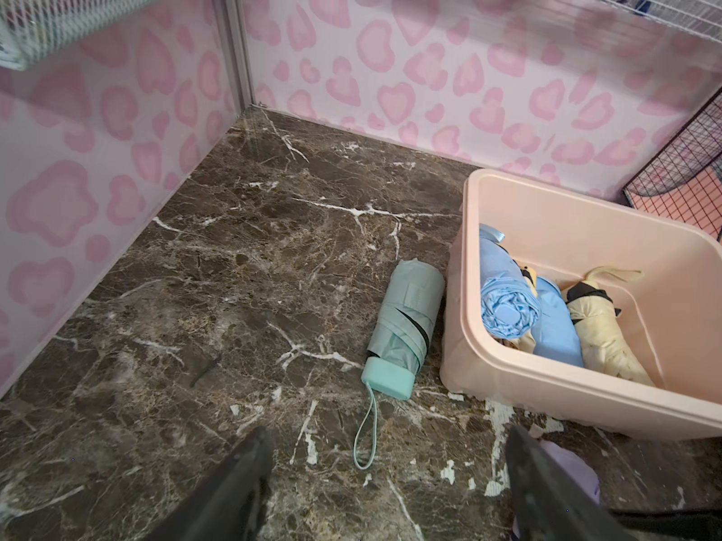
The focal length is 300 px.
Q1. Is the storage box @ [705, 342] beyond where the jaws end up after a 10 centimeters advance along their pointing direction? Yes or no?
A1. yes

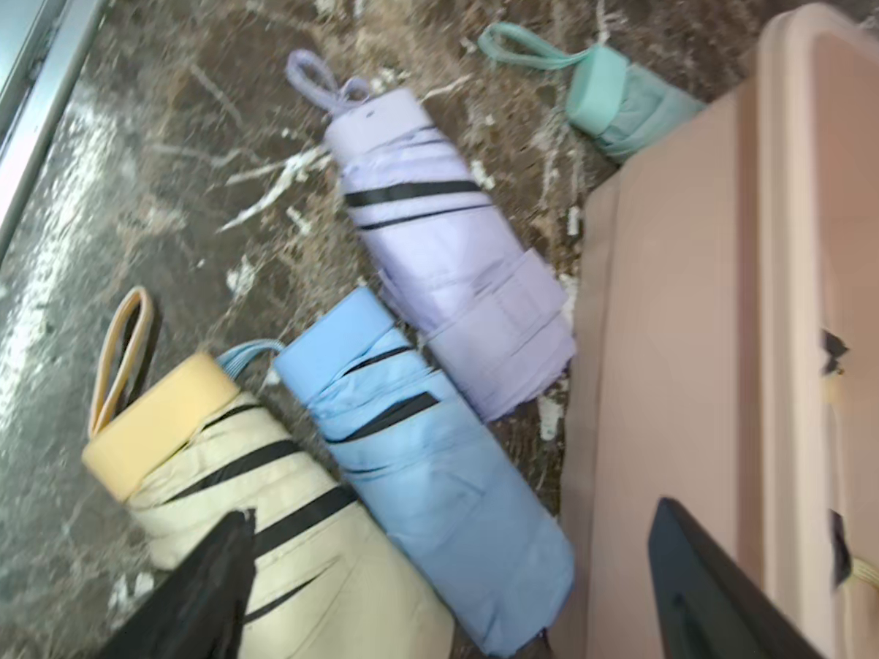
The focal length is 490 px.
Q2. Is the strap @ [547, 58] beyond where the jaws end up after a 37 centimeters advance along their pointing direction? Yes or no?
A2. no

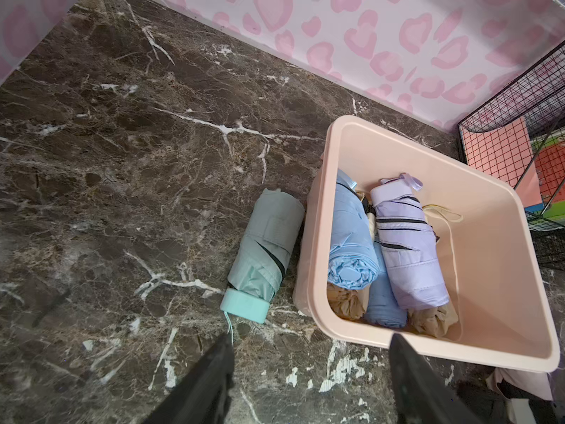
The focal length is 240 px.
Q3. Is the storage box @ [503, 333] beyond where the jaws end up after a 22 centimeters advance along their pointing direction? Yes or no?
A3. no

